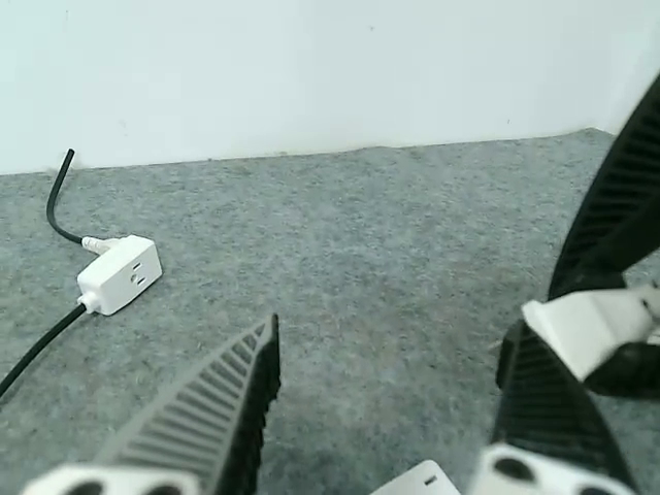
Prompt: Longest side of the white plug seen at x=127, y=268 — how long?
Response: 56 mm

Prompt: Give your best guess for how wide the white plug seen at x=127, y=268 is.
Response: 34 mm

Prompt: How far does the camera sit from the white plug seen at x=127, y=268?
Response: 291 mm

